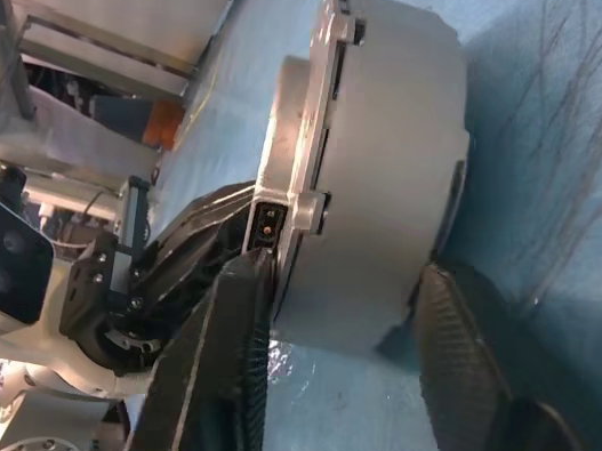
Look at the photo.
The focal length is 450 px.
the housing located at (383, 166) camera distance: 8.5 cm
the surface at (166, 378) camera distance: 6.4 cm
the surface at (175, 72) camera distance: 101.0 cm
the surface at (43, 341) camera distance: 17.3 cm
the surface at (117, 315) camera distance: 16.9 cm
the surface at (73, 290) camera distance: 18.0 cm
